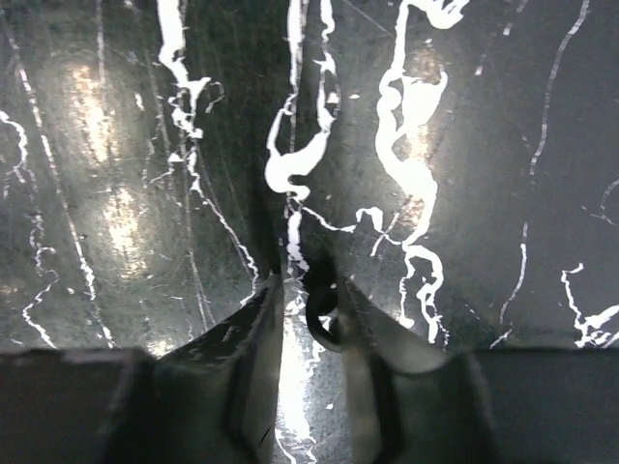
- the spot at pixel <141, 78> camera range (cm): 11.2
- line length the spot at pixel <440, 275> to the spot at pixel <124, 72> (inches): 5.5
